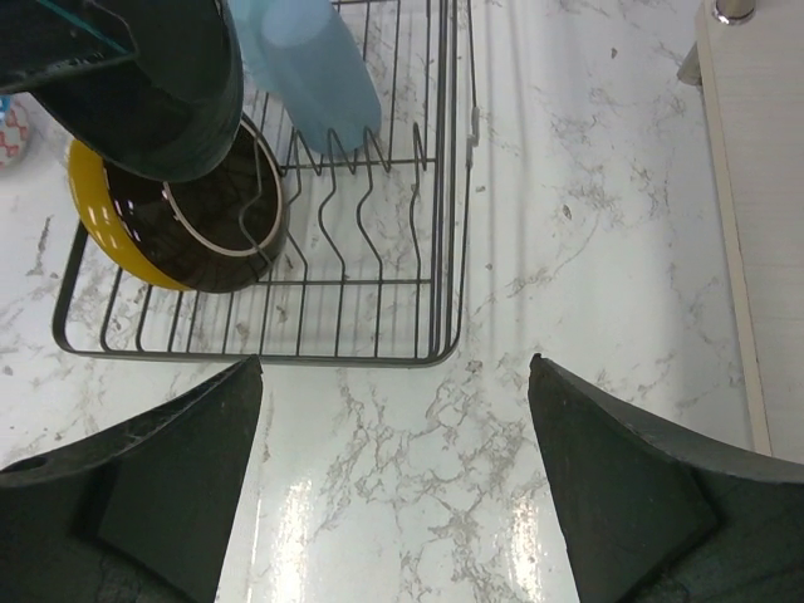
Relative to my fingers, the yellow plate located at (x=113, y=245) is on my left.
The sideways correction needed to align the end effector with the rack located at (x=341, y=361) is 4 centimeters left.
